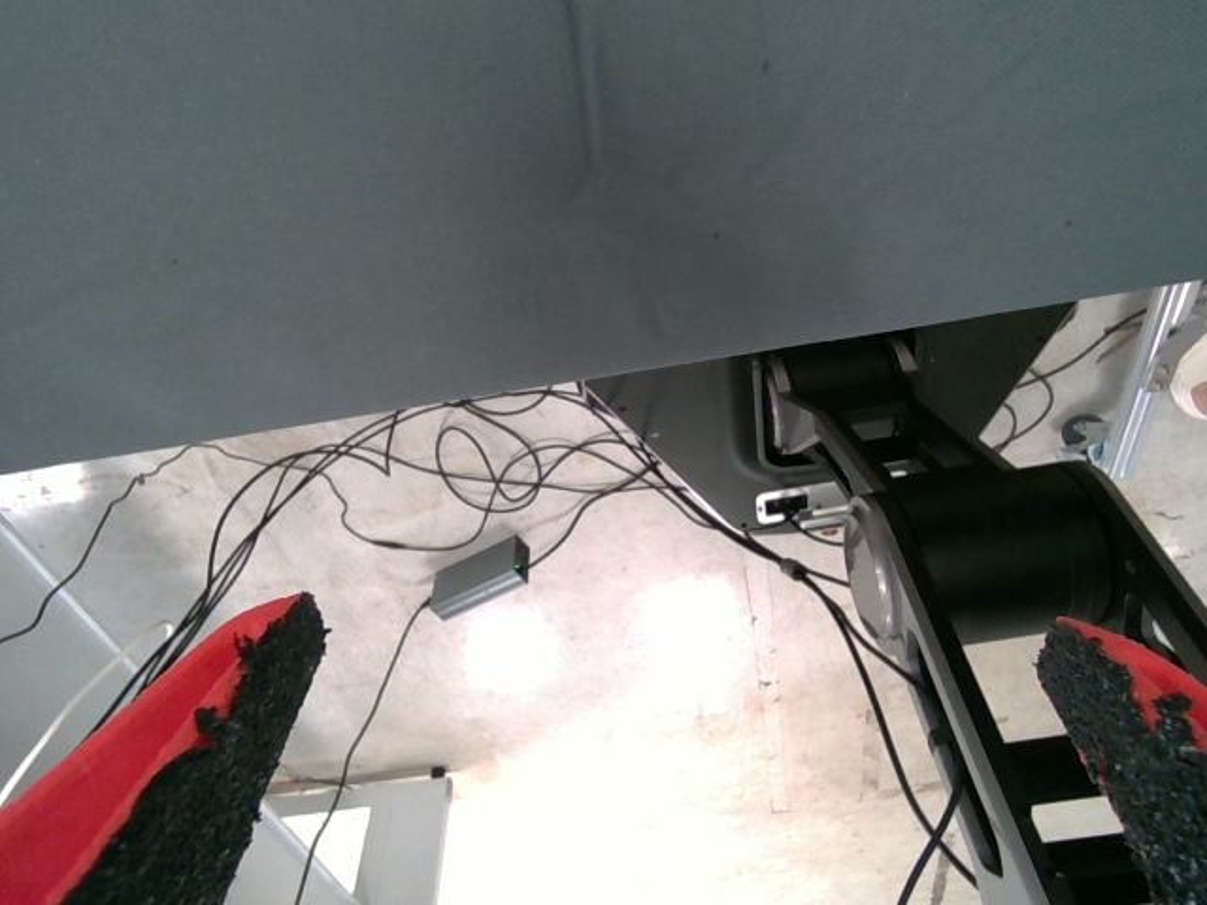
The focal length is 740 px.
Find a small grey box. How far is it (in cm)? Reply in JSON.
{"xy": [496, 570], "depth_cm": 130.2}
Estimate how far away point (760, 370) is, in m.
0.84
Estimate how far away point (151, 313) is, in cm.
21.4
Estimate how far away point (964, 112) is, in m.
0.19
